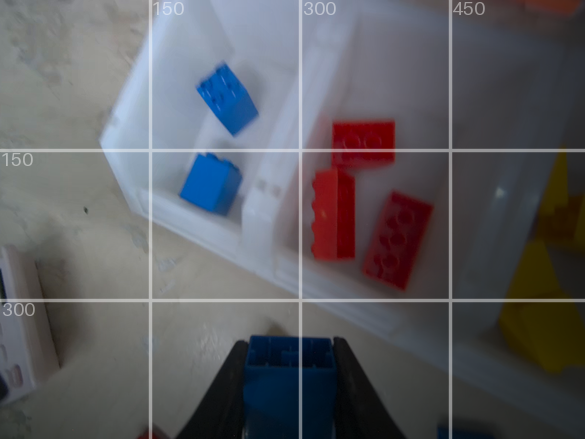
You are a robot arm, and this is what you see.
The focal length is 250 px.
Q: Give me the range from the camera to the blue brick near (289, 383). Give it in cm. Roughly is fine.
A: It's 8 centimeters away.
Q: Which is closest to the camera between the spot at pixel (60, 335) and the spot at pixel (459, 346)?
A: the spot at pixel (459, 346)
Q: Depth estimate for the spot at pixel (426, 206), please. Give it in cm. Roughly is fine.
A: Roughly 18 centimeters.
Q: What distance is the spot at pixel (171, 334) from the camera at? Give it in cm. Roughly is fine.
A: Close to 23 centimeters.
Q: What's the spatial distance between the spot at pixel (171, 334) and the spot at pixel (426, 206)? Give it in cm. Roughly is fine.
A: It's about 24 centimeters.
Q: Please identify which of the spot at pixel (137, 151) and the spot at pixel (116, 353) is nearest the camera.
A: Pretty sure it's the spot at pixel (137, 151).
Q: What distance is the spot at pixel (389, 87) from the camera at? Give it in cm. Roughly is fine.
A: I'd estimate 20 centimeters.
